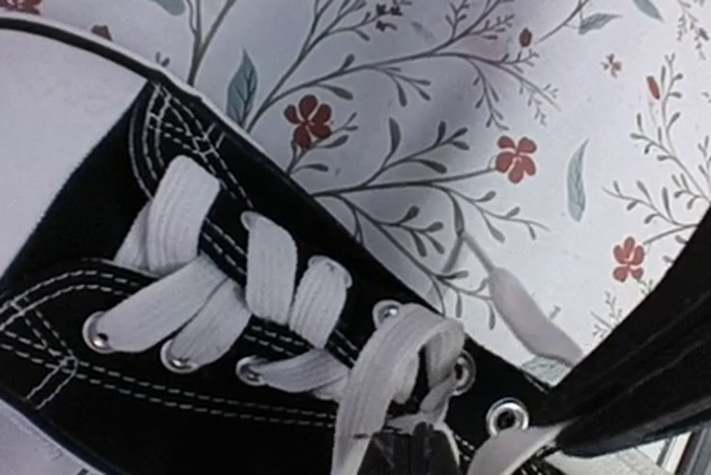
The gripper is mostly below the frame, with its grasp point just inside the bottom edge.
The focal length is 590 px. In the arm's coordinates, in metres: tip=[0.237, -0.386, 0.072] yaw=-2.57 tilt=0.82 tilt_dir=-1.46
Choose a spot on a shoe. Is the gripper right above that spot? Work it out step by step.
Shoe: at (104, 251)
Spot straight below the gripper: (338, 419)
Gap right in the picture ~ -0.054 m
Gap up in the picture ~ 0.035 m
Picture right, in the arm's axes = (cos(yaw), sin(yaw)) = (cos(-2.57), sin(-2.57)) = (-0.841, -0.541)
Picture up, in the arm's axes = (-sin(yaw), cos(yaw)) = (0.541, -0.841)
Move = gap right * picture right + gap up * picture up = -0.054 * (-0.841, -0.541) + 0.035 * (0.541, -0.841) = (0.064, 0.000) m
New position = tip + move = (0.237, -0.386) + (0.064, 0.000) = (0.301, -0.386) m
Distance to move = sqrt(0.064**2 + 0.000**2) = 0.064 m
Lined up (within 0.02 m)? 0.064 >= 0.02, so no
